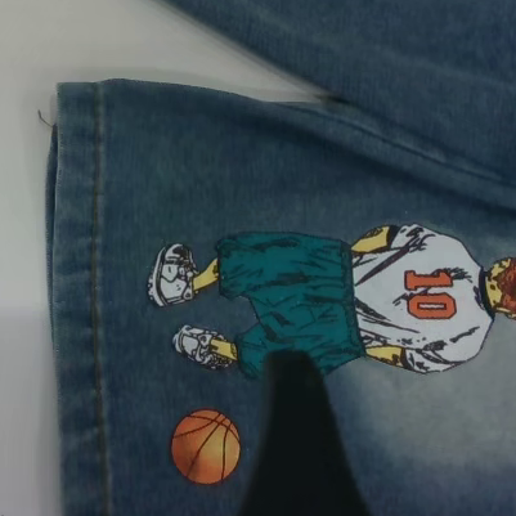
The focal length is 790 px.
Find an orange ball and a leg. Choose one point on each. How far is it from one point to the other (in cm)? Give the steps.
Orange ball: at (205, 447), depth ~ 30.0 cm
Leg: at (309, 296), depth ~ 32.3 cm
Gap in the image plane ~ 7.0 cm
Depth gap = 32.3 - 30.0 = 2.3 cm
Straight-line distance = sqrt(gap in the image plane**2 + depth gap**2) = sqrt(7.0**2 + 2.3**2) = 7.4 cm
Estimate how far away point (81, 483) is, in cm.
28.8
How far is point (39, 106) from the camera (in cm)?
32.1
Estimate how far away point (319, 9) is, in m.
0.35
